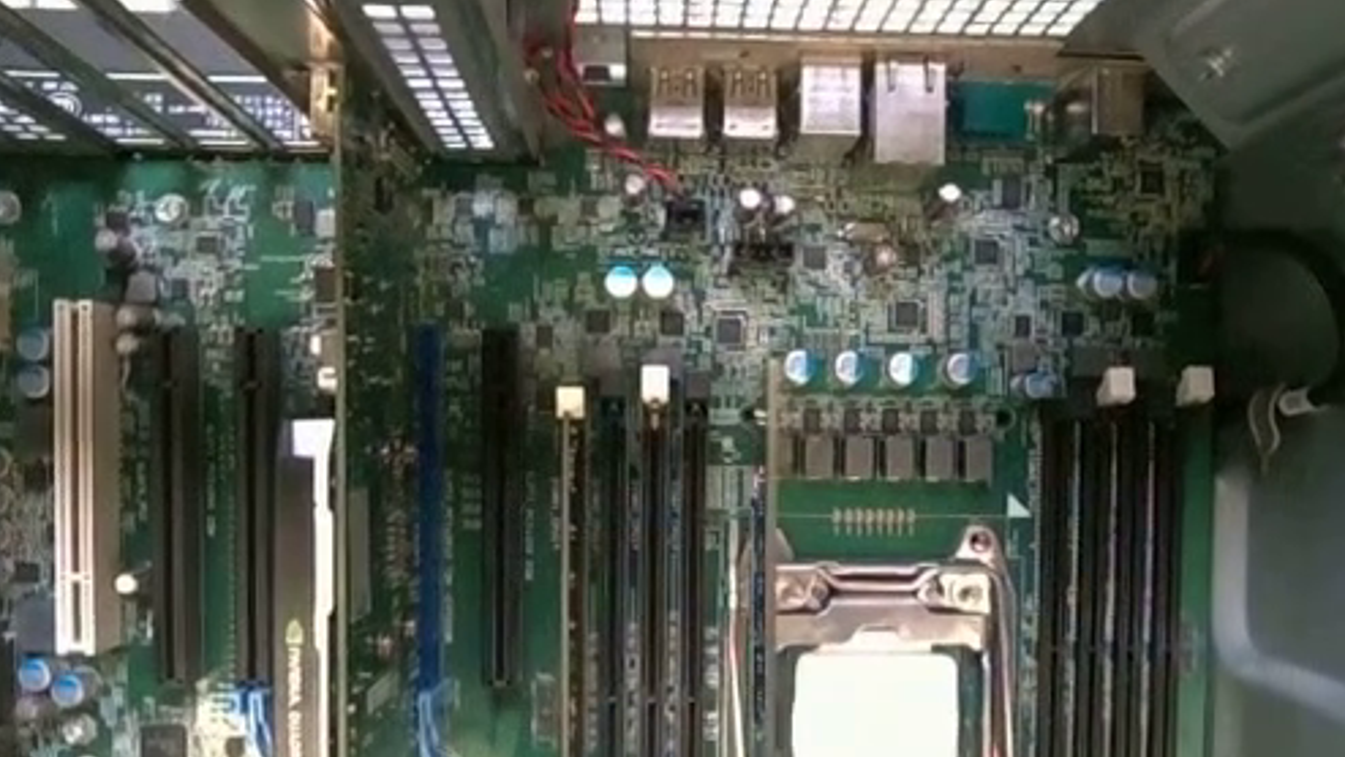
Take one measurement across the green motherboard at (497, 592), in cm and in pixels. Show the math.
Actual size ≈ 30.7 cm
Edges: (18, 629), (1204, 539)
Size in the image = √((1204 - 18)² + (629 - 539)²) = 1189 px
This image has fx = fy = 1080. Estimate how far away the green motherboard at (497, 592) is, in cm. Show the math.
Distance = focal length · actual size / size in the image = 1080 · 30.7 / 1189 = 27.9 cm
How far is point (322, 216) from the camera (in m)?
0.272
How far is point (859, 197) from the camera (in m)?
0.277
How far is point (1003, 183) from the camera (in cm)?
27.8
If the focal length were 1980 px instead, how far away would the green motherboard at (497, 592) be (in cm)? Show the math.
Distance = focal length · actual size / size in the image = 1980 · 30.7 / 1189 = 51.1 cm
